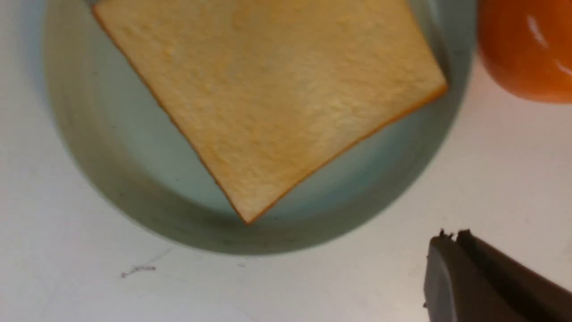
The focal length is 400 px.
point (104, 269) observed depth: 8.1 inches
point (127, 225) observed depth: 8.0 inches
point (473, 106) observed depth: 8.7 inches
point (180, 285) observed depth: 8.4 inches
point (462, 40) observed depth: 7.6 inches
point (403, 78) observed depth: 7.3 inches
